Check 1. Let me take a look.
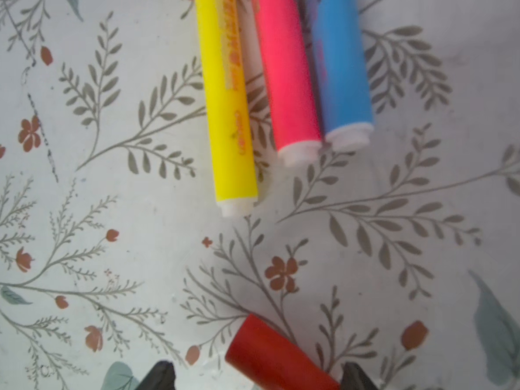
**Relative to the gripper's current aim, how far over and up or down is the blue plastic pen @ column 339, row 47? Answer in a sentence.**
The offset is 2.7 cm to the right and 8.9 cm up.

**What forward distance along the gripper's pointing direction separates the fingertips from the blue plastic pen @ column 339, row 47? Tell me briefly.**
Around 3.9 cm to go.

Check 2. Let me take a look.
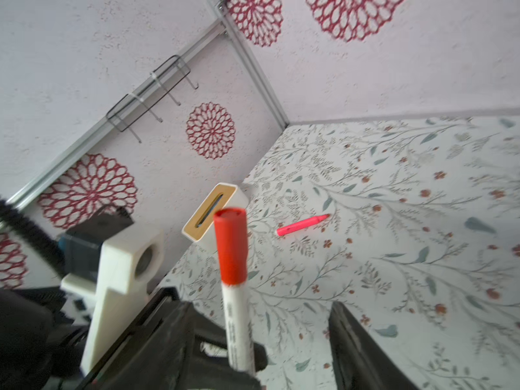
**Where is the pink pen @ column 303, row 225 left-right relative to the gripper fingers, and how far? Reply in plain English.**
9.0 cm to the right to line up with the pink pen @ column 303, row 225.

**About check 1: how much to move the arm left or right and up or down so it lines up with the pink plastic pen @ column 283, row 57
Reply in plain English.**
Needs 1.0 cm to the right and 8.7 cm up to point at the pink plastic pen @ column 283, row 57.

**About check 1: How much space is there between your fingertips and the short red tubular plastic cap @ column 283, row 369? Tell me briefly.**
Close to 1.1 cm.

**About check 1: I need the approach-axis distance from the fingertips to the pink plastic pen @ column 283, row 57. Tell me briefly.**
Estimated 4.3 cm.

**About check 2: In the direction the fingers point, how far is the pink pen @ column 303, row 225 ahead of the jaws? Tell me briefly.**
About 30.9 cm along the axis.

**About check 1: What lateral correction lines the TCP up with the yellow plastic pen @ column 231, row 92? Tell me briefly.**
It's 0.7 cm to the left.

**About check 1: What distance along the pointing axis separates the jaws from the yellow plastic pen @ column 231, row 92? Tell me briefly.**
Estimated 4.6 cm.

